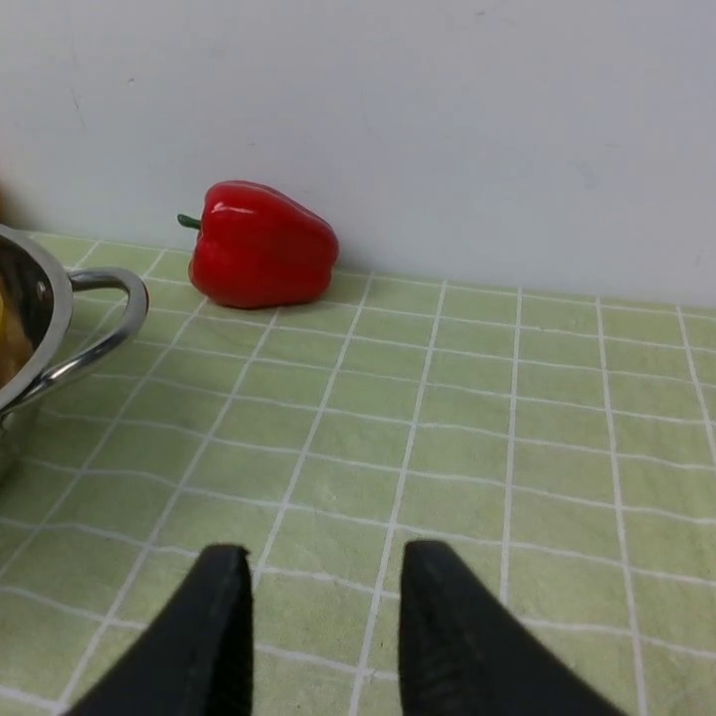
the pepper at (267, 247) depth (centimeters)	53
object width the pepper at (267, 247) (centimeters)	9
